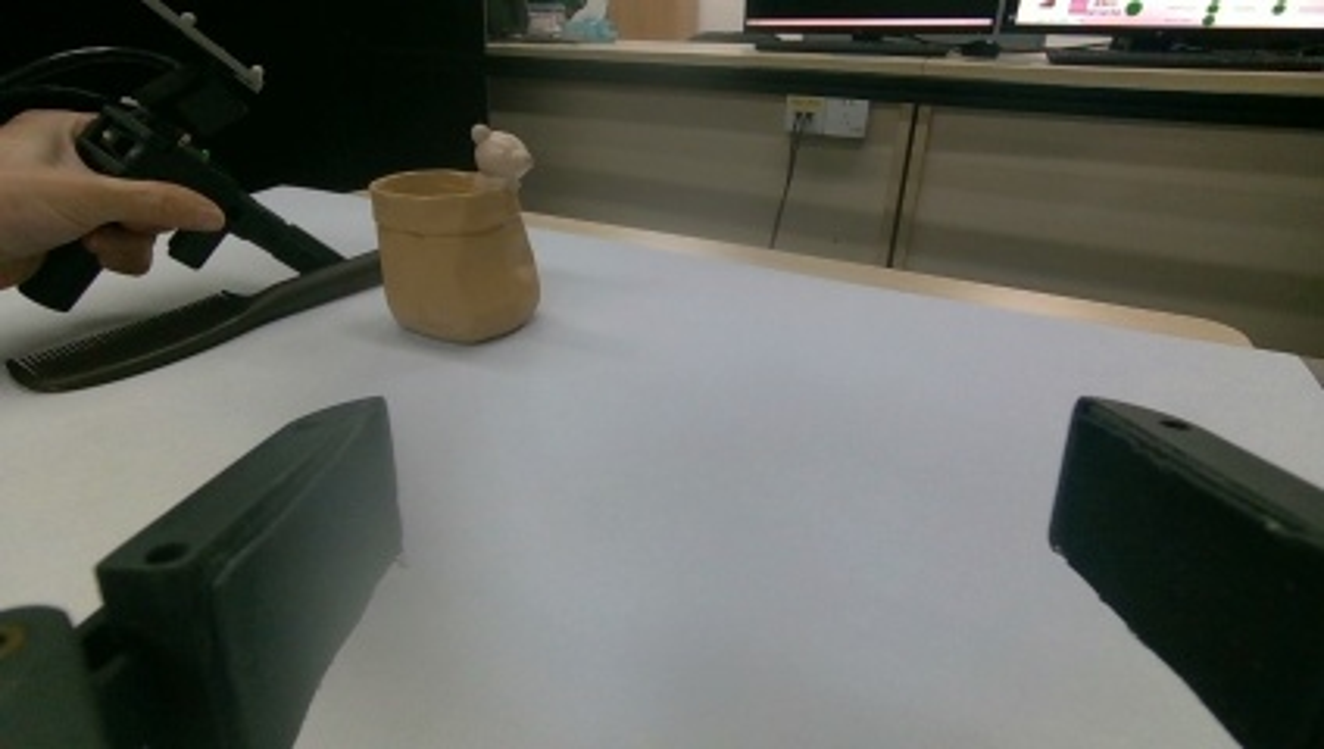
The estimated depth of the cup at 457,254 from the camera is three hundred forty millimetres.
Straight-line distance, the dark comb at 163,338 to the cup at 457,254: one hundred sixty-two millimetres.
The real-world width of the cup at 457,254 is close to seventy-eight millimetres.
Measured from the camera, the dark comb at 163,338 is three hundred fifty millimetres away.
